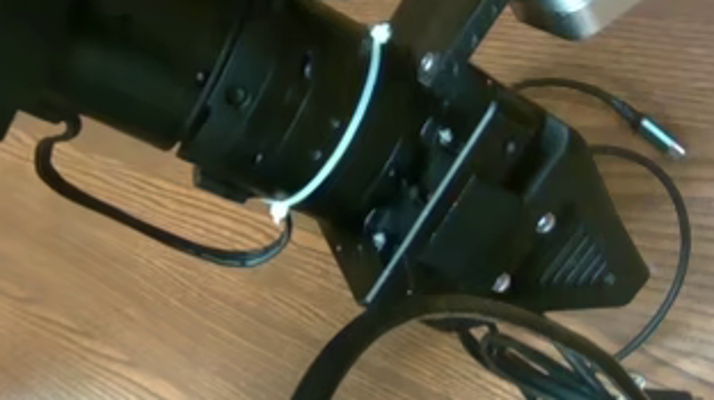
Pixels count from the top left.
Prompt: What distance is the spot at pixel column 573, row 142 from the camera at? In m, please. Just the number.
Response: 0.217

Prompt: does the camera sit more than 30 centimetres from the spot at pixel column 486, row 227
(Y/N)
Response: N

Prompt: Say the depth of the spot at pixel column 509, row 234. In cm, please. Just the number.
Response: 21.7

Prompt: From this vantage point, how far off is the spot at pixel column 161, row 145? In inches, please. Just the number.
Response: 8.0

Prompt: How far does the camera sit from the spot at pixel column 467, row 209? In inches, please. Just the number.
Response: 8.1

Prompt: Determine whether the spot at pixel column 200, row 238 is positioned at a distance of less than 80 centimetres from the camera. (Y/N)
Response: Y

